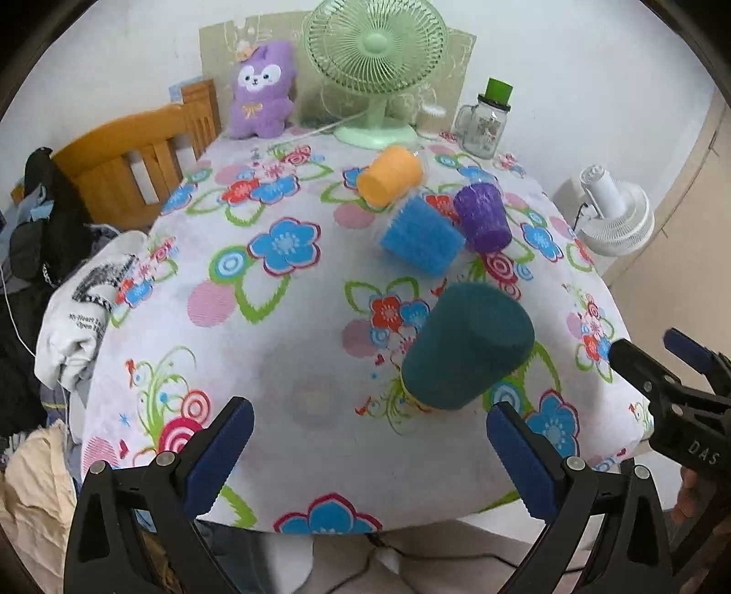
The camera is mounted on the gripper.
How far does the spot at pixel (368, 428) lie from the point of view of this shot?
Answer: 0.211 m from the camera.
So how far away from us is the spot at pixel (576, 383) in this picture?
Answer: I'd say 0.247 m.
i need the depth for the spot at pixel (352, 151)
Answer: It's 0.446 m away.
